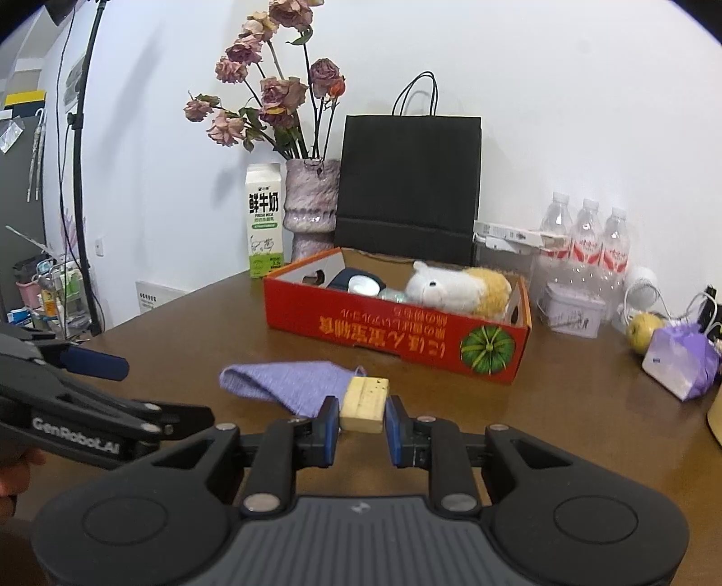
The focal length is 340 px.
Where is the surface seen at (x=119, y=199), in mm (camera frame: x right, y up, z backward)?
(-1000, 522, -1047)

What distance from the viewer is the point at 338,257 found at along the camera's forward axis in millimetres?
599

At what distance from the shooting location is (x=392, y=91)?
57.2 centimetres

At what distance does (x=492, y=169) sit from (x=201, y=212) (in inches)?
31.55

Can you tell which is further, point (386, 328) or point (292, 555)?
point (386, 328)

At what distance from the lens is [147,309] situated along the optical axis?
1.164 m

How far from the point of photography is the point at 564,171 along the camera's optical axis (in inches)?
19.75

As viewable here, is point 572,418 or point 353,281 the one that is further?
point 353,281

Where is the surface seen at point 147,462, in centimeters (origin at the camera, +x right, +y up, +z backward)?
(-5.0, -3.2, -6.2)

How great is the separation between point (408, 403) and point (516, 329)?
133 mm

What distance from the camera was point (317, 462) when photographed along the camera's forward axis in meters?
0.091

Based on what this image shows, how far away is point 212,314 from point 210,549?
1.615ft

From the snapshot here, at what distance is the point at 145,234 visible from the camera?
1.036 m

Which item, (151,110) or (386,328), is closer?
(386,328)

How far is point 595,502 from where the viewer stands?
4.7cm

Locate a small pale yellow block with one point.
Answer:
(364,404)

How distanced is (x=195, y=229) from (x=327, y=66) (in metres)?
0.678

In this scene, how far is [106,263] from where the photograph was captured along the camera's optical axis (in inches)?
49.08
